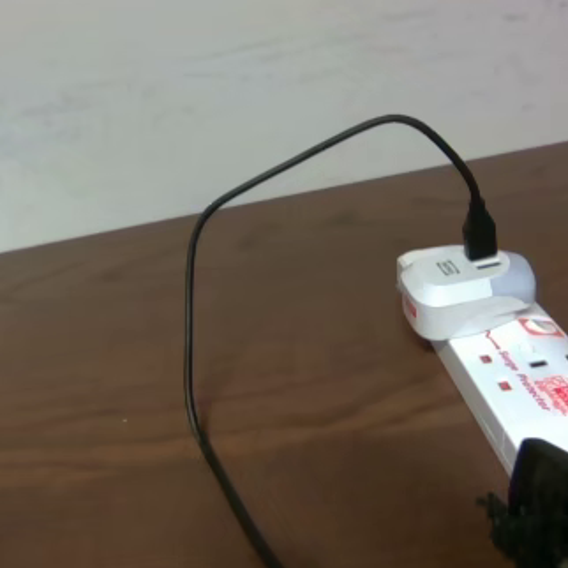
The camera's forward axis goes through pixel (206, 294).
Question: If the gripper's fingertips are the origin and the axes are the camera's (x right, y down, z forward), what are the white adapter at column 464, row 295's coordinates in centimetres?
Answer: (14.3, -3.4, 22.1)

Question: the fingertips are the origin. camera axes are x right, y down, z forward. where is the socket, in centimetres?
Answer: (16.3, 1.4, 18.4)

